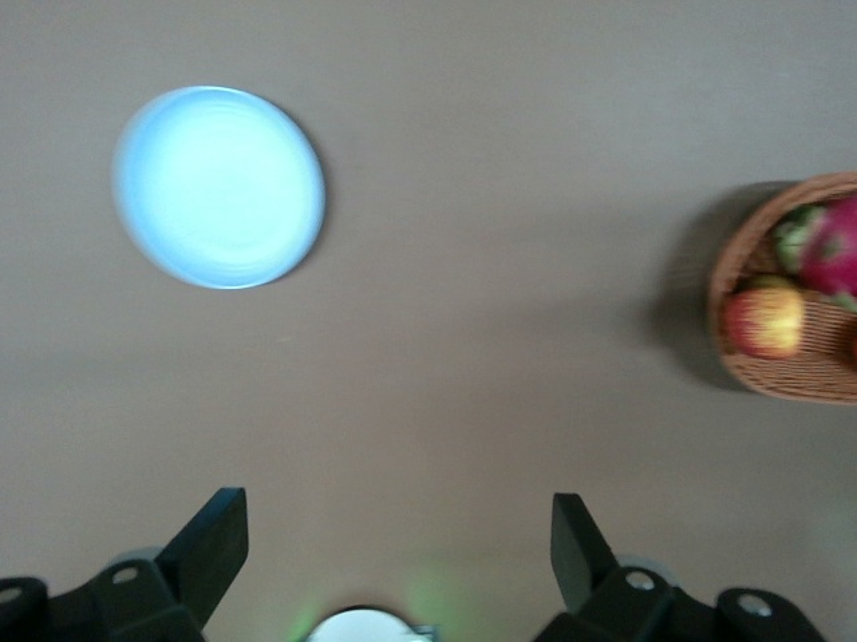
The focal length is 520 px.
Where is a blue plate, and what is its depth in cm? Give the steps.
Pixel: (217, 187)
Endpoints: (113, 187), (324, 187)
Size in the image = 324 - 113 = 211 px
Real size ≈ 22.5 cm
Depth = focal length * real size / size in the image = 520 * 22.5 / 211 = 55.5 cm
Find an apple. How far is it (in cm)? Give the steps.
Pixel: (763, 320)
Endpoints: (764, 288), (764, 357)
Size in the image = 357 - 288 = 69 px
Real size ≈ 6.7 cm
Depth = focal length * real size / size in the image = 520 * 6.7 / 69 = 50.5 cm
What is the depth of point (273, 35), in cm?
50.7
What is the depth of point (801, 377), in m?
0.586
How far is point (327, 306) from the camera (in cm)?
58.5
